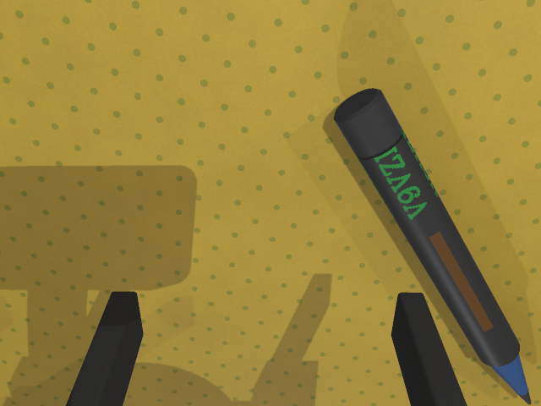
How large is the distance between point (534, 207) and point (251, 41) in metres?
0.107

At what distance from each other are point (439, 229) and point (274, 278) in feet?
0.208

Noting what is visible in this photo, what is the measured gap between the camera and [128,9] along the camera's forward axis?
145mm

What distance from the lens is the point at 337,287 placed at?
19.3cm

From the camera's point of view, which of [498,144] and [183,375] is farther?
[183,375]

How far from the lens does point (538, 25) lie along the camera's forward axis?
0.142 metres

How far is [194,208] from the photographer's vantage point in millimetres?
178

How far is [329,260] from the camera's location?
0.187 meters

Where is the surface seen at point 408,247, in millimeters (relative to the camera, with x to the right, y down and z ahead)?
(49, 16, 182)

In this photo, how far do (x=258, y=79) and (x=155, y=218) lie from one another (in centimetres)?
6.2

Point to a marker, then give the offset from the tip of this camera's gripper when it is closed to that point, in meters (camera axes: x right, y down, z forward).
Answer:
(430, 230), offset (0.050, -0.018, 0.036)

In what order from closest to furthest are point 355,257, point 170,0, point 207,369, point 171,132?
1. point 170,0
2. point 171,132
3. point 355,257
4. point 207,369

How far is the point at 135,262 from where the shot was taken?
19.1 centimetres

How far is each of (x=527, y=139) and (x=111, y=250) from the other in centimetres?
14.6

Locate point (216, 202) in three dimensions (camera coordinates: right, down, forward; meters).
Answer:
(-0.018, 0.000, 0.176)

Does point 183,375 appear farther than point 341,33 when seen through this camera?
Yes

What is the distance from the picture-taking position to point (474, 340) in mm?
185

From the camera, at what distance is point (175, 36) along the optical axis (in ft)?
0.487
